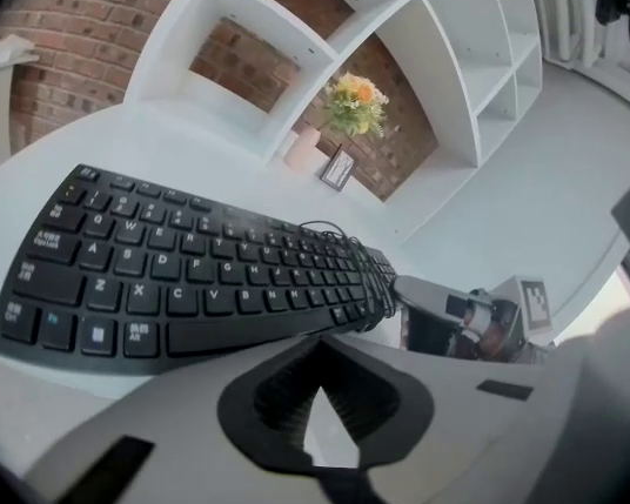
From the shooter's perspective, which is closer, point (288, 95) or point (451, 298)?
point (451, 298)

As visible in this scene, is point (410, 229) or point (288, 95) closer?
point (288, 95)

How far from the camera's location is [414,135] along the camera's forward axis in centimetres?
68.7

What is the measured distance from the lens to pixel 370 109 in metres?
0.307

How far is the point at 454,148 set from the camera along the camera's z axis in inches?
23.07

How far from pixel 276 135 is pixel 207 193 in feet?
0.646

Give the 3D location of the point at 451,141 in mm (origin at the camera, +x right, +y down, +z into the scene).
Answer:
(579, -463, 557)

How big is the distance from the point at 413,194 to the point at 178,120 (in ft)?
2.923

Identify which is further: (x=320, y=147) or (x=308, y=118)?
(x=320, y=147)

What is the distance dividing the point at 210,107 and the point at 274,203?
384 millimetres

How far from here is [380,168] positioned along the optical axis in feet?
2.591

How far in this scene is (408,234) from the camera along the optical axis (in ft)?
2.440

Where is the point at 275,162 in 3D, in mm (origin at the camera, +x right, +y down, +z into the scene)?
(-96, -216, 396)

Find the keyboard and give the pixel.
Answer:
(179, 274)

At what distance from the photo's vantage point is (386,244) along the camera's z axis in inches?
23.58

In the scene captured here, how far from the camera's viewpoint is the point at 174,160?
0.539ft

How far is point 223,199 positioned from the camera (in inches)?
7.36

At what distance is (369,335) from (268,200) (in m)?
0.236
